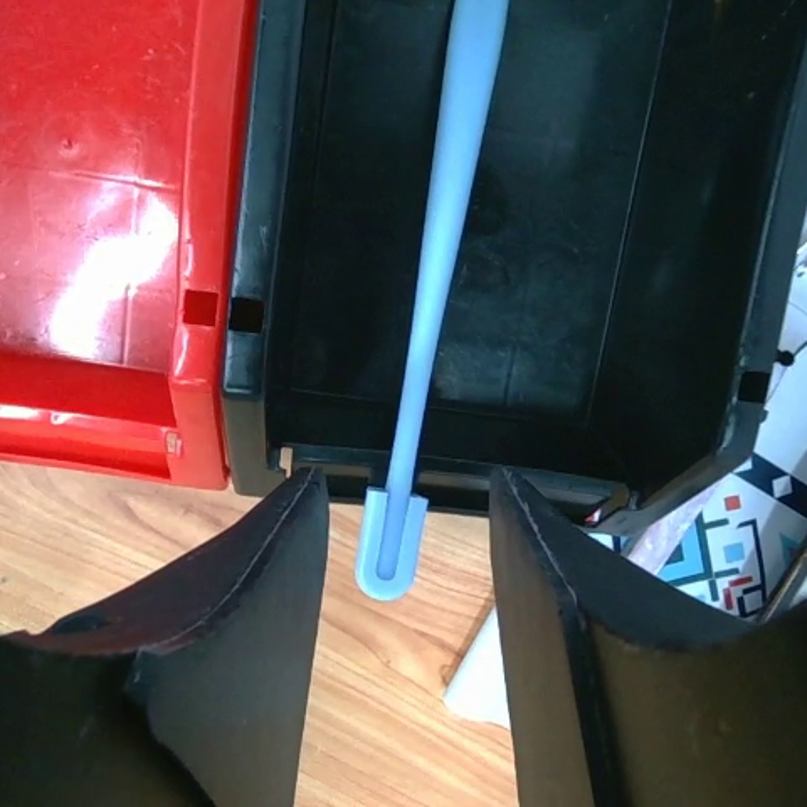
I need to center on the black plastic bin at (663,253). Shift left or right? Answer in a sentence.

The black plastic bin at (663,253) is positioned to the gripper's right.

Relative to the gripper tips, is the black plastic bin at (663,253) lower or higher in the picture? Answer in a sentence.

The black plastic bin at (663,253) is higher in the picture.

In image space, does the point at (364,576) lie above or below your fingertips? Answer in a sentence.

In the frame, the point at (364,576) is below the fingertips.

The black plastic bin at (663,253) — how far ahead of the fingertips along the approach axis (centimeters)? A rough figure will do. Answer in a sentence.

Moving straight along its axis, the tool tip reaches the level of the black plastic bin at (663,253) after 8 centimeters.

